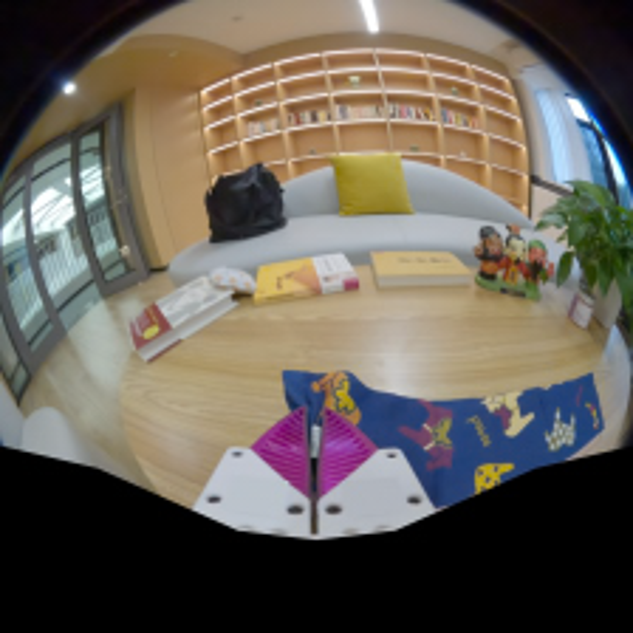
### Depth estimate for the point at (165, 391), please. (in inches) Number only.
11.7

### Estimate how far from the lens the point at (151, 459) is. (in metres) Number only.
0.202

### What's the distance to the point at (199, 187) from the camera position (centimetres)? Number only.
235.3

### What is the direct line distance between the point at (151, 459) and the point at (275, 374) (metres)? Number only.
0.204

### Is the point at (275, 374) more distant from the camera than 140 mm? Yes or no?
Yes.

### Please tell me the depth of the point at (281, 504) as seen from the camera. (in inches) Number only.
2.5

